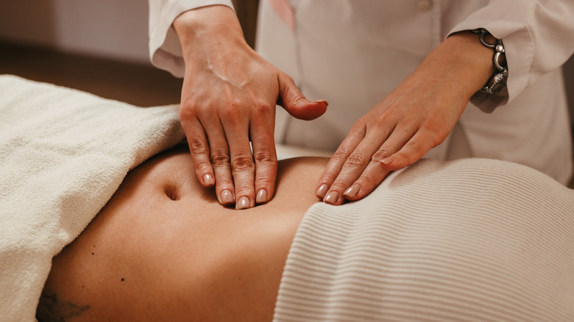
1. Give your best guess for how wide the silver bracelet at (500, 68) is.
1.0cm.
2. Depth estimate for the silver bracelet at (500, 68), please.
55.7cm.
